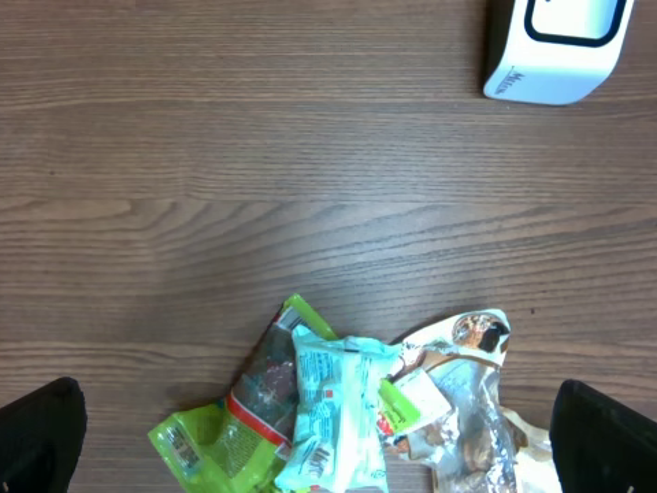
the spot at pixel 565,270 depth estimate (centimetres) = 40.2
the spot at pixel 336,123 depth estimate (centimetres) = 39.8
the spot at pixel 177,284 depth estimate (centimetres) = 38.2
the spot at pixel 297,121 depth estimate (centimetres) = 39.6
the spot at pixel 583,286 depth estimate (centimetres) = 40.2
